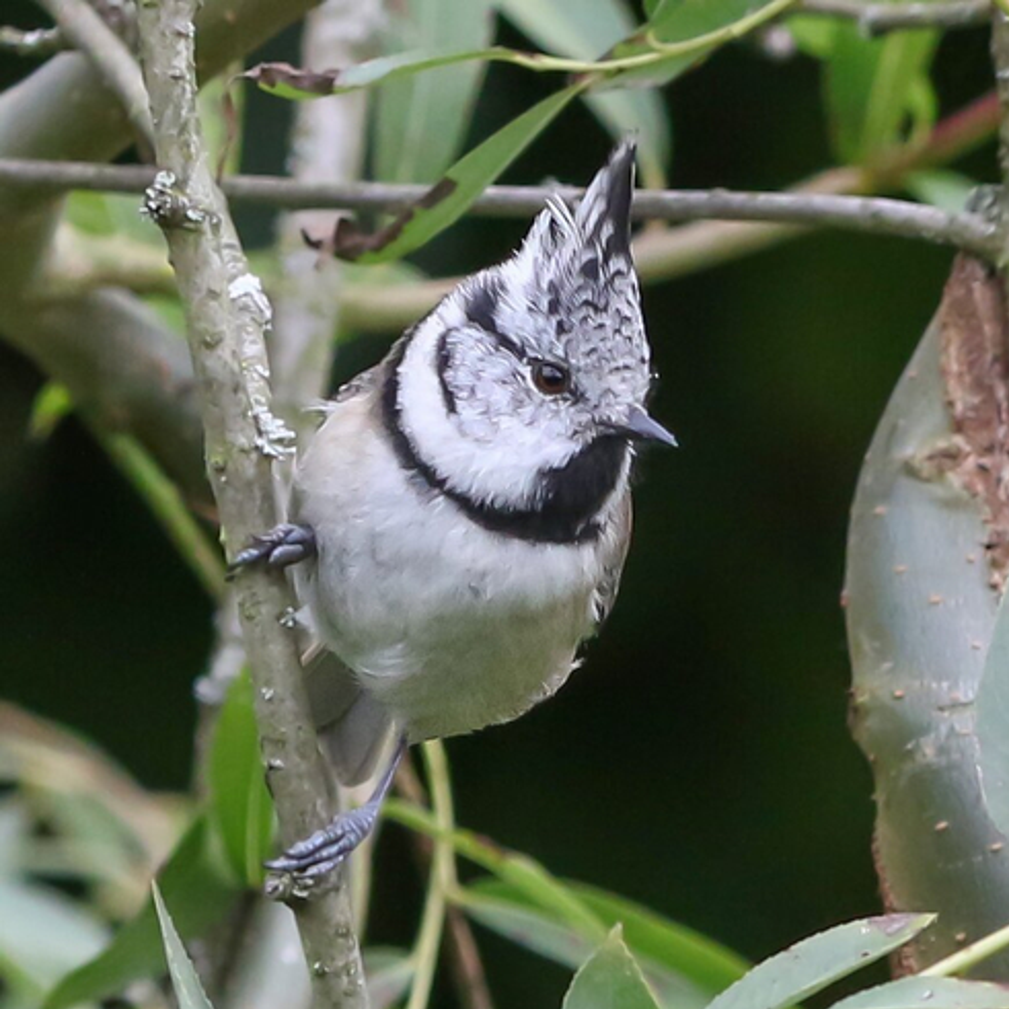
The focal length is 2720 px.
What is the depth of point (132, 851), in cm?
58.8
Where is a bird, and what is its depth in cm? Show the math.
Position in the image: (471, 500)
Opposite edges: (299, 876), (631, 142)
Size in pixels = √((631 − 299)² + (876 − 142)²) = 806 px
True size ≈ 13.4 cm
Distance = focal length × true size ÷ size in pixels = 2720 × 13.4 ÷ 806 = 45.2 cm
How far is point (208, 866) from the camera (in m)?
0.474
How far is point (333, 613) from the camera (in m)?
0.448
